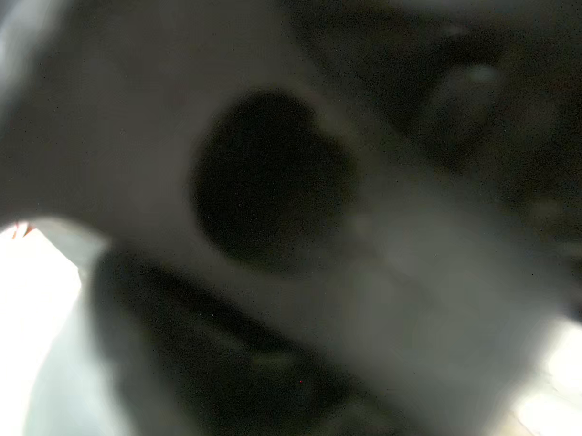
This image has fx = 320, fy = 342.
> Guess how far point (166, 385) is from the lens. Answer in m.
Estimated at 0.05 m.
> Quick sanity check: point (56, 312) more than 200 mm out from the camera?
yes
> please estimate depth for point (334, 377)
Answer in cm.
6 cm from the camera.
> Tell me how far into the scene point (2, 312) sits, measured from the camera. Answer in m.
0.37 m.
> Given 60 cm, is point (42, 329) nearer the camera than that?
yes
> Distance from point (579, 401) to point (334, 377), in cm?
~16 cm
